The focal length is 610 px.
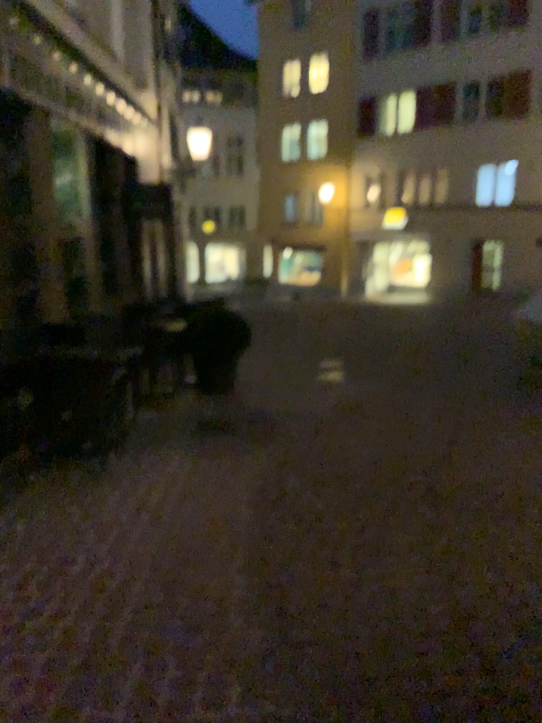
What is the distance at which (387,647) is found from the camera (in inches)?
82.4

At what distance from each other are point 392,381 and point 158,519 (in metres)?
2.45

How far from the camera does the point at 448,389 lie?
4.67 metres

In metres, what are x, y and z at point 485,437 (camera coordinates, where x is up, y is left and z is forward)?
(-0.51, -1.32, 3.73)

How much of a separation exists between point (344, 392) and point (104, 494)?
80.8 inches

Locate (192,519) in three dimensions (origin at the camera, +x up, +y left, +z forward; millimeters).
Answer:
(-887, 416, 3262)

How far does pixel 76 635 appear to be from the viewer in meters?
2.19

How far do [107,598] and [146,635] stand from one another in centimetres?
32

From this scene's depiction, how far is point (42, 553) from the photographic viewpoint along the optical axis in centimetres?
281

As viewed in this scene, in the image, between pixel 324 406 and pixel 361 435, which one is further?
pixel 324 406

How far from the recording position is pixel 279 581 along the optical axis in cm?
253

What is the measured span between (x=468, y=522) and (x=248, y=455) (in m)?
1.60

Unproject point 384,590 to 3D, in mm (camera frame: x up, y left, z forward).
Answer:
(-944, -455, 2438)

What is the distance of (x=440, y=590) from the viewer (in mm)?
2383

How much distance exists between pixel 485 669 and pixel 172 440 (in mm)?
2659

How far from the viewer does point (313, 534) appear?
9.75 ft

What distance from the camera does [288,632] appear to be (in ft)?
7.21

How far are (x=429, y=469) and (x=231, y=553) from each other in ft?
4.06

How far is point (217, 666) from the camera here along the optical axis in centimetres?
202
